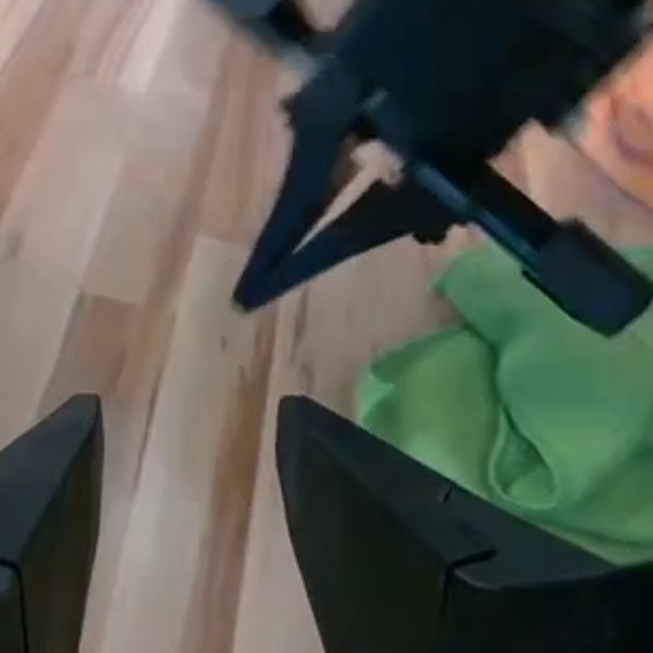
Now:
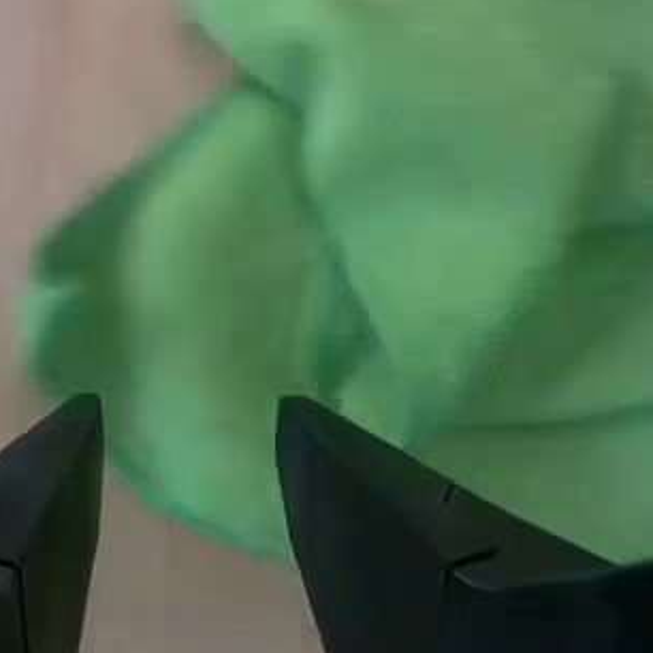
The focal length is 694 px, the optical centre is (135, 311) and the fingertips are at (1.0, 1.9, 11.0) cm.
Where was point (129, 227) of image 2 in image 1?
[406, 372]
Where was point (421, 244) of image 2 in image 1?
[566, 420]
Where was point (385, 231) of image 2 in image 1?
[545, 411]
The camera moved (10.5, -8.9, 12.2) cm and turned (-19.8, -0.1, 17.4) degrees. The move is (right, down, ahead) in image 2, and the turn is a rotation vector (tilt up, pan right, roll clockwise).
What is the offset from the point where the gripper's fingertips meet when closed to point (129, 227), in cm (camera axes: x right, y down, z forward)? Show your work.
In image 1: (406, 372)
Lens distortion: small
Without the rotation = (406, 372) rotated by (19.8, 0.1, -17.4) degrees = (390, 41)
Shift in x = 390 − 129 = 261 px
Pixels from centre = 390 − 135 = 255 px
Depth = (focal length × move right − pixels from centre × move ahead) ÷ shift = (694 × 10.5 − 255 × 12.2) ÷ 261 = (7287 − 3111) ÷ 261 = 4176 ÷ 261 = 16.0 cm
Right of the camera = (x − centre x) × depth ÷ focal length = (129 − 135) × 16.0 ÷ 694 = -0.1 cm
Down from the camera = (y − centre y) × depth ÷ focal length = (227 − 311) × 16.0 ÷ 694 = -1.9 cm
From the fingertips = (right, down, depth) − fingertips = (-0.1, -1.9, 16.0) − (1.0, 1.9, 11.0) = (-1.1, -3.8, 5.0) cm
Would closing now pinch that exact spot? no
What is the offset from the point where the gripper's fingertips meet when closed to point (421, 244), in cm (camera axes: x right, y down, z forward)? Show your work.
In image 1: (566, 420)
Lens distortion: small
Without the rotation = (566, 420) rotated by (19.8, 0.1, -17.4) degrees = (561, 40)
Shift in y = 40 − 244 = -204 px
Pixels from centre = 40 − 311 = -271 px
Depth = (focal length × move down − pixels from centre × move ahead) ÷ shift = (694 × (-8.9) − (-271) × 12.2) ÷ (-204) = (-6176.6 − (-3306.2)) ÷ (-204) = -2870.4 ÷ (-204) = 14.1 cm
Right of the camera = (x − centre x) × depth ÷ focal length = (421 − 135) × 14.1 ÷ 694 = 5.8 cm
Down from the camera = (y − centre y) × depth ÷ focal length = (244 − 311) × 14.1 ÷ 694 = -1.4 cm
From the fingertips = (right, down, depth) − fingertips = (5.8, -1.4, 14.1) − (1.0, 1.9, 11.0) = (4.8, -3.3, 3.1) cm
Would closing now pinch that exact spot? no
